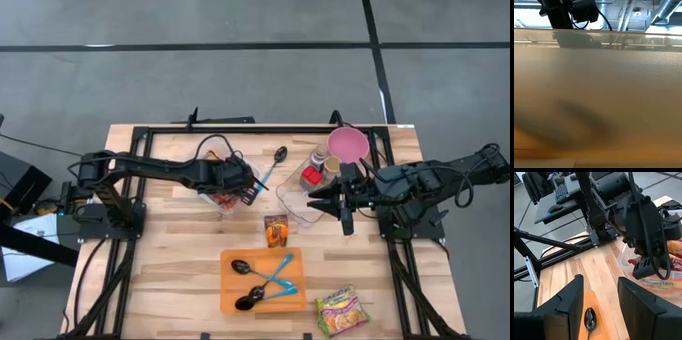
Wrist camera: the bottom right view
1. Looking at this frame, how far are the fingertips from the noodle container at [680, 252]? (in centimetres)
approx 40.9 centimetres
